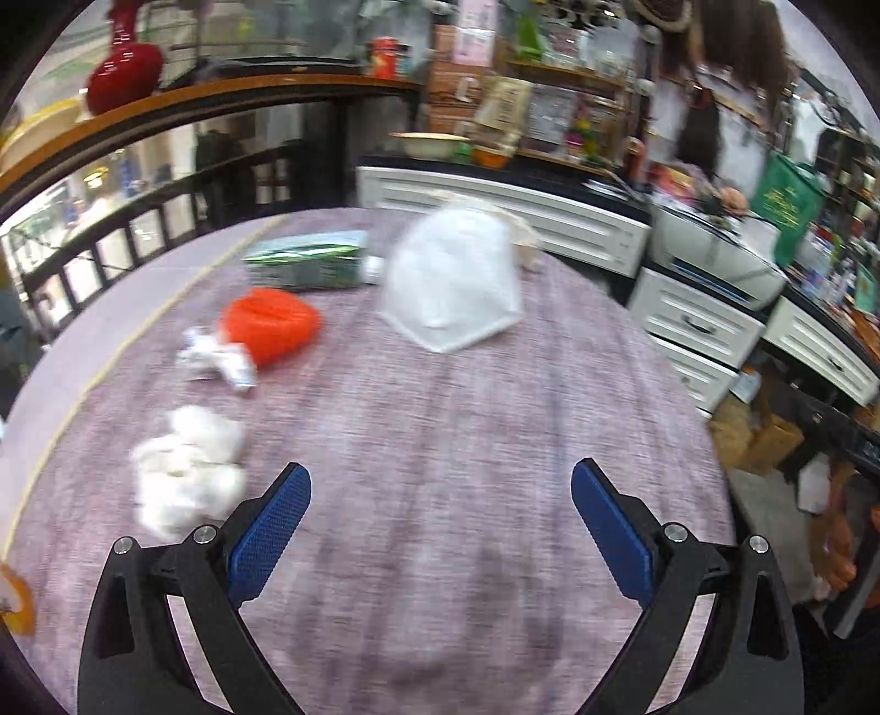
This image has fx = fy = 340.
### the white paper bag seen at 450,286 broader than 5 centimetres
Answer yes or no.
Yes.

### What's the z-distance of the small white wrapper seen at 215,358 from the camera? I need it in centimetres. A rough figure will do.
20 centimetres.

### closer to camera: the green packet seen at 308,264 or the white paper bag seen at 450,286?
The white paper bag.

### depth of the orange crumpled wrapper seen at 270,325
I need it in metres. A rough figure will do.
0.20 metres.

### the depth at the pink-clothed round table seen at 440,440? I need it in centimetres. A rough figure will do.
20 centimetres.

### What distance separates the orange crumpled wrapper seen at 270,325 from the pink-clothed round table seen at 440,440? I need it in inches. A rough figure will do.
5 inches.

